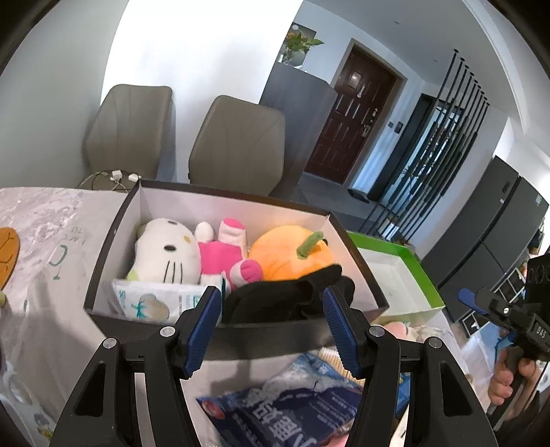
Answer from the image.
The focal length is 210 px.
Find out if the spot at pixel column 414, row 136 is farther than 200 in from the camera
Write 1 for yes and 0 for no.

0

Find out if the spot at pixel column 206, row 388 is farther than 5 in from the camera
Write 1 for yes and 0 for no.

1

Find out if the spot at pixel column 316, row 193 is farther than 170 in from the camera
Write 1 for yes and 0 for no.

0

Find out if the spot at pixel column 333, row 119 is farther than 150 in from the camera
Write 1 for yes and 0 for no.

0

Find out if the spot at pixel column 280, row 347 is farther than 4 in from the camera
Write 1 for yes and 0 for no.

1

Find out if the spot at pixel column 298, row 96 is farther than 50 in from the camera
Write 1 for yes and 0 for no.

0

